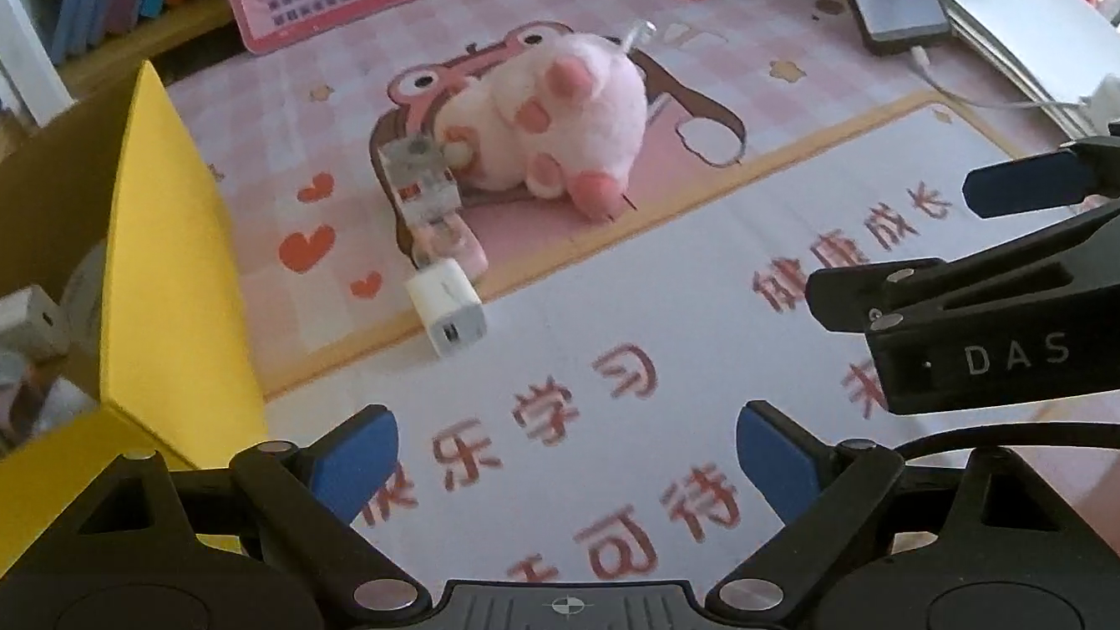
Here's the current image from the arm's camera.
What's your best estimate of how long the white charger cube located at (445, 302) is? 39 millimetres
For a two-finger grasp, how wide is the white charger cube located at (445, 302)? 26 millimetres
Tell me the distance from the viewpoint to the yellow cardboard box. 201 millimetres
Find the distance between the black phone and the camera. 392 millimetres
